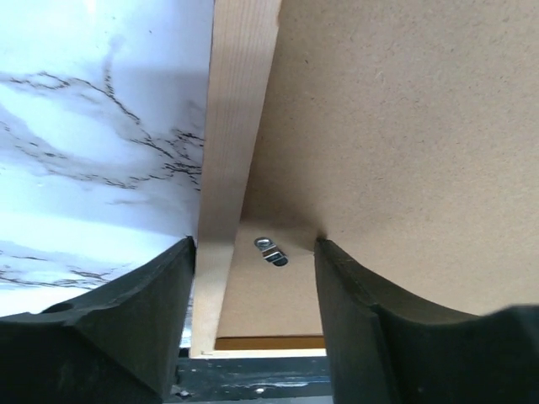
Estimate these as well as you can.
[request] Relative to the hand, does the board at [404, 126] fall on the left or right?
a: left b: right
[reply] b
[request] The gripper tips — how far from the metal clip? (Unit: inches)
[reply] 0.5 inches
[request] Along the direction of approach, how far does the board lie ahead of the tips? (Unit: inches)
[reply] 0.4 inches
